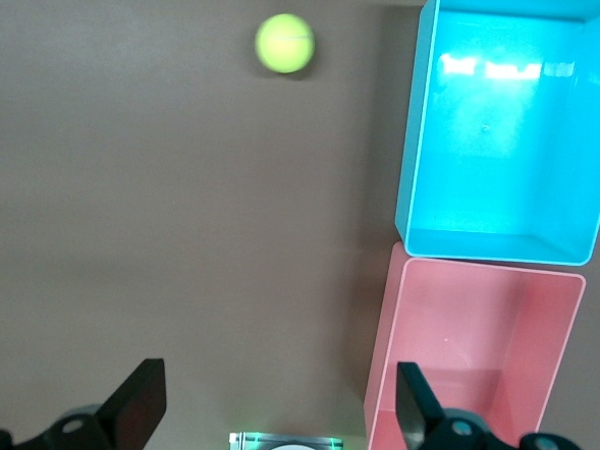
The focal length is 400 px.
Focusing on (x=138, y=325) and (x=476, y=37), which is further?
(x=138, y=325)

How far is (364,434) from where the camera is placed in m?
0.68

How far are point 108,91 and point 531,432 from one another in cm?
77.2

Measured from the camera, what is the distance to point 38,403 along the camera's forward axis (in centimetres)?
66.4

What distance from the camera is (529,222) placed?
0.58m

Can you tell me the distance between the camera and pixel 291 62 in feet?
1.62

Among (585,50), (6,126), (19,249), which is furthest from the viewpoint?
(19,249)

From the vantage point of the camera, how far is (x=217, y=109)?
1.789 feet

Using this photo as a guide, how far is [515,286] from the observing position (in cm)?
60.5

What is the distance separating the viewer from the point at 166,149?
0.56 metres

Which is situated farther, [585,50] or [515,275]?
[515,275]

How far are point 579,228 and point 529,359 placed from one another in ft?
0.71

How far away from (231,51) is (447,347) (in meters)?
0.56

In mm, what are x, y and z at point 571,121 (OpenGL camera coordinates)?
(374, 142, -528)

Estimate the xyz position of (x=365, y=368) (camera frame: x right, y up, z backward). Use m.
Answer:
(0.107, -0.236, -0.645)

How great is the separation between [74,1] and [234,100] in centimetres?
23.5

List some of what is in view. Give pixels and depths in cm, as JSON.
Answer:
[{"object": "empty blue bin", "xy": [511, 134], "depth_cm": 55.1}, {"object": "ball", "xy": [286, 43], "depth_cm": 47.8}]

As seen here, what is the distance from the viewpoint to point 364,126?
55.0 cm
